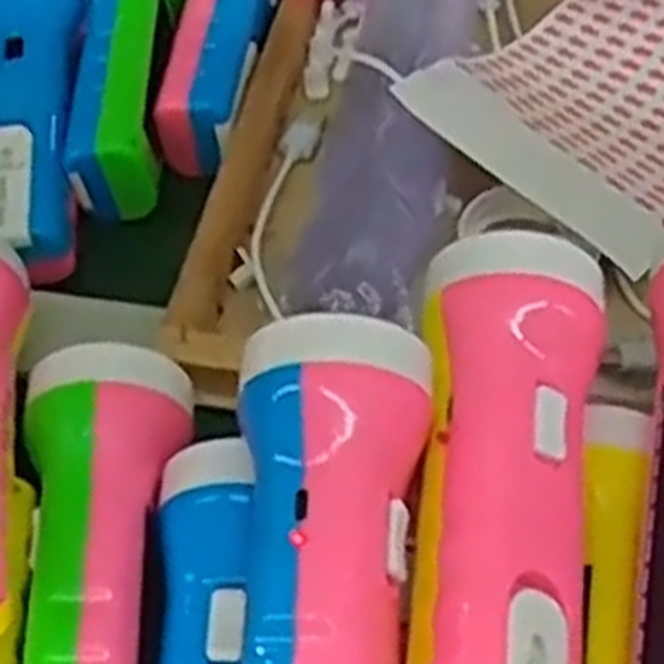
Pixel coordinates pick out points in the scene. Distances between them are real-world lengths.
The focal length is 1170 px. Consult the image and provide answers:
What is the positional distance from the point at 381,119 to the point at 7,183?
0.477 ft

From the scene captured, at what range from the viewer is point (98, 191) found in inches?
18.67

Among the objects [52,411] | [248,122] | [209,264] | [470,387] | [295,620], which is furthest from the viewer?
[248,122]

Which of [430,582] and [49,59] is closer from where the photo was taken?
[430,582]

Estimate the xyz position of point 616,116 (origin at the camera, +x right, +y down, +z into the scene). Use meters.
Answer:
(0.119, -0.090, 0.496)

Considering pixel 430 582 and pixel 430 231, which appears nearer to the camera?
pixel 430 582

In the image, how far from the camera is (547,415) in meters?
0.317

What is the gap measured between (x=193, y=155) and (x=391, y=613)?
9.88 inches

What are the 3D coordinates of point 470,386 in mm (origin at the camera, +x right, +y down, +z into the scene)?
(38, 15, 322)

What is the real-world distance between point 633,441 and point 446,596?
0.086m

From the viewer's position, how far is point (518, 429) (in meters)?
0.313

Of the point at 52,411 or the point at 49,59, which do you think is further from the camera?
the point at 49,59

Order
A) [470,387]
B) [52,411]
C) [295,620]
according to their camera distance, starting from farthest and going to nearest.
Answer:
1. [52,411]
2. [470,387]
3. [295,620]

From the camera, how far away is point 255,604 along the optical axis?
28.5 cm

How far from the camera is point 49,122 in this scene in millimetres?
475

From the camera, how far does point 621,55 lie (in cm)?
52.1

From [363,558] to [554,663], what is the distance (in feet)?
0.177

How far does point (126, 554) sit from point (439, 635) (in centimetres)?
9.8

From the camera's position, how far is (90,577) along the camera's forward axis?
0.324 meters

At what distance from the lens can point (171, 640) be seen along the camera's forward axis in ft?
1.050

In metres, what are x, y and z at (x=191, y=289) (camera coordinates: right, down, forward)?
(-0.050, -0.015, 0.422)

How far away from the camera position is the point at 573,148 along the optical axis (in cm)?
47.8

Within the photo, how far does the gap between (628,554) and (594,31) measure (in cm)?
28.8
